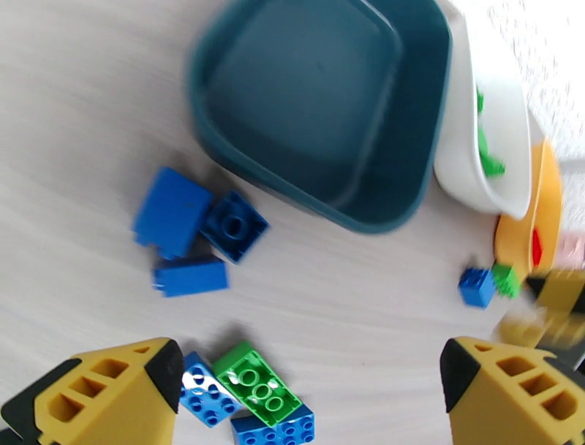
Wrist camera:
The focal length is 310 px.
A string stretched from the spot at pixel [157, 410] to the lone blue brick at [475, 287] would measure 335 mm.
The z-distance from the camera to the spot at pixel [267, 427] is 186 mm.
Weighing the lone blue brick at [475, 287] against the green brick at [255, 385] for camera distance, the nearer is the green brick.
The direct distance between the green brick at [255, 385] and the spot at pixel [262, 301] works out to 60 mm.
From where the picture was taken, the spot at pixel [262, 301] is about 208 mm away.
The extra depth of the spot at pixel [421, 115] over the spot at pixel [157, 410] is 152 mm.
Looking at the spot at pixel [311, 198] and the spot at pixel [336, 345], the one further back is the spot at pixel [336, 345].
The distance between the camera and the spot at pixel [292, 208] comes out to 220 mm.
